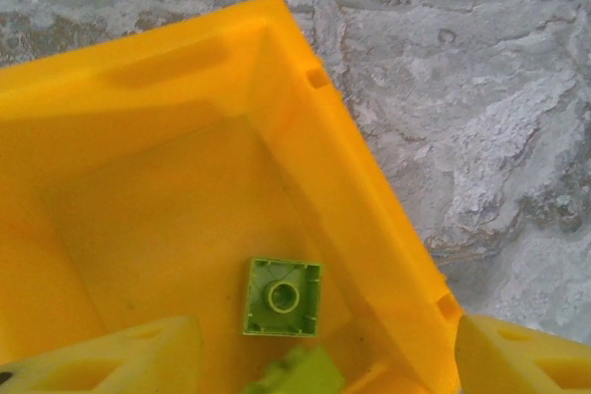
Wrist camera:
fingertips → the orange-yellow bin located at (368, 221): 5.3 centimetres
